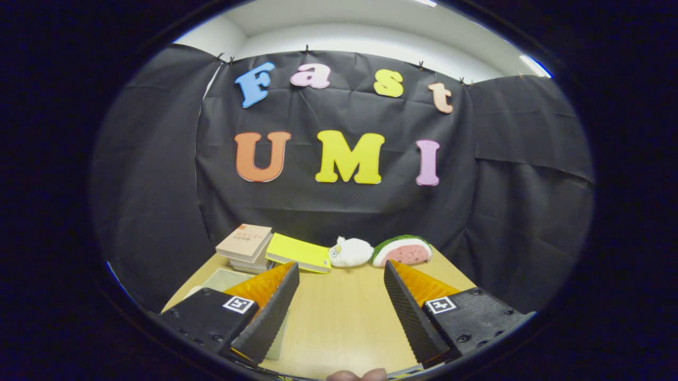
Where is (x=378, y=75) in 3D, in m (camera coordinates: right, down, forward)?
(0.206, -0.812, 0.757)

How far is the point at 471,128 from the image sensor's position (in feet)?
2.764

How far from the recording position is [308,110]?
790mm

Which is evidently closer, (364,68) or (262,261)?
(262,261)

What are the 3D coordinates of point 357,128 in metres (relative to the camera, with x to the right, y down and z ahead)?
(0.069, -0.396, 0.827)

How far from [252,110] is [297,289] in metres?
1.026

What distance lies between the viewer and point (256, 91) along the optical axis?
28.42 inches

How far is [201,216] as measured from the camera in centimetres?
78.8

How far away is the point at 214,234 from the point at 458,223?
1622 mm

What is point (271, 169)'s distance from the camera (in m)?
0.837

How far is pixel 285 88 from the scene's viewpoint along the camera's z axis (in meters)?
0.740

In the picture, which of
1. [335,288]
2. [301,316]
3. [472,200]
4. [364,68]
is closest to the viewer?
[301,316]

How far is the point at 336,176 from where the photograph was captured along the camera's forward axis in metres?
0.878

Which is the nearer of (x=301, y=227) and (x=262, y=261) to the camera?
(x=262, y=261)

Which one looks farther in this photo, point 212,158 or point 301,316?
point 212,158

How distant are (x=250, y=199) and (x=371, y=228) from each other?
0.704 m

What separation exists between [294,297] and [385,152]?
2.832 feet

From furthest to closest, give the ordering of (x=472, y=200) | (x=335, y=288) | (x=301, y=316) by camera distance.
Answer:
(x=472, y=200)
(x=335, y=288)
(x=301, y=316)

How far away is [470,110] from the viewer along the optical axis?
0.806 meters

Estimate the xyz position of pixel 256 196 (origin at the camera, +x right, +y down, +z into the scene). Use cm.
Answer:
(-48.0, 0.9, 84.7)

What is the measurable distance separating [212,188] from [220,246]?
50.6 centimetres

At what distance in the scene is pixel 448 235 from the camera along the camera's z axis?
0.977 m

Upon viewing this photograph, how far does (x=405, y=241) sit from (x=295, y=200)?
1.932 ft
